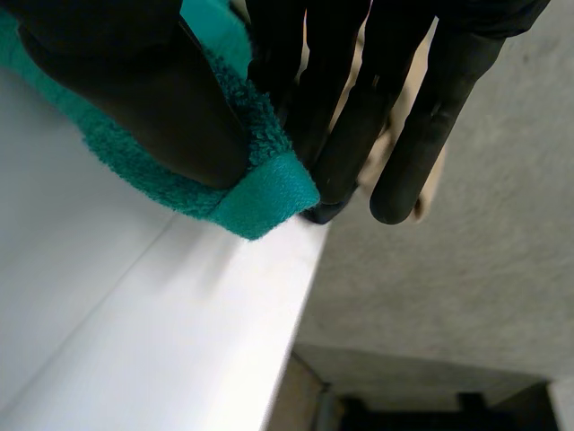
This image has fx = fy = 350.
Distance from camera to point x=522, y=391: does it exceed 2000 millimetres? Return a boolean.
false
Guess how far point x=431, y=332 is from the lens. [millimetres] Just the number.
1042
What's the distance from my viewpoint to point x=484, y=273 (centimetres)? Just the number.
84.8
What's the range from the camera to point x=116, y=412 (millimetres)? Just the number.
148
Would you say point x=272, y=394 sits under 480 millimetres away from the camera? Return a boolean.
true
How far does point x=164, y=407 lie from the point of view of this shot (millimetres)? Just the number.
166
